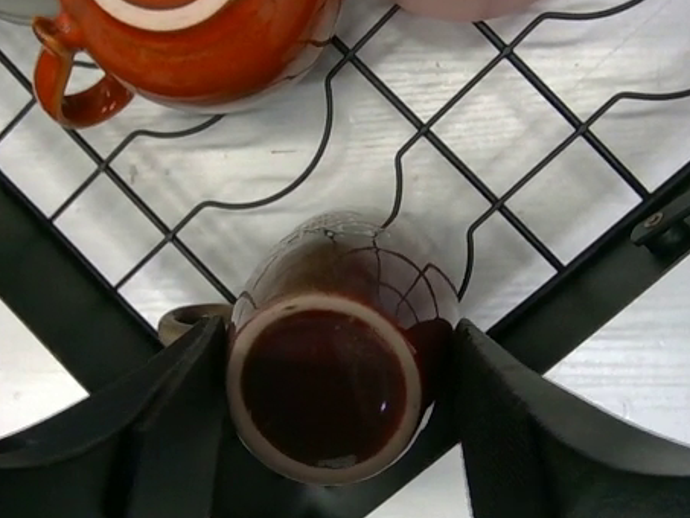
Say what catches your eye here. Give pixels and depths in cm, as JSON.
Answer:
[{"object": "dark brown mug", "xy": [328, 395], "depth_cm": 12.5}, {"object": "orange-red mug", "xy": [194, 14], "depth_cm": 14.3}]

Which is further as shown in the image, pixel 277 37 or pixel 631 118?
pixel 631 118

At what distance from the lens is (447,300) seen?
0.152m

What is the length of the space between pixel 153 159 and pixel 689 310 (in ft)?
0.696

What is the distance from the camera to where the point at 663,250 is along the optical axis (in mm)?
161

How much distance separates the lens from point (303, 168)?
227 mm

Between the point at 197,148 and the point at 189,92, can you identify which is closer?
the point at 189,92

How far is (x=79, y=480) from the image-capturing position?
65mm

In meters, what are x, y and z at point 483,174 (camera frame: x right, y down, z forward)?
(0.048, -0.029, 0.208)

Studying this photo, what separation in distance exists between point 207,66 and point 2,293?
0.093 m

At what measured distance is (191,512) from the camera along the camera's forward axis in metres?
0.110

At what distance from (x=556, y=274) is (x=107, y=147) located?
0.579 ft

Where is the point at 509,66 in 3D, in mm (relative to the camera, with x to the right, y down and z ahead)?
(56, -66, 204)

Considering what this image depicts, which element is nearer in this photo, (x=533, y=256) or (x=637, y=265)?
(x=637, y=265)

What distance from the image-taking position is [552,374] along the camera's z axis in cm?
23.0

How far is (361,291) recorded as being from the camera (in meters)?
0.125

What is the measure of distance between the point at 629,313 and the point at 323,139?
5.13 inches

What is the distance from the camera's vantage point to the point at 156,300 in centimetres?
24.7
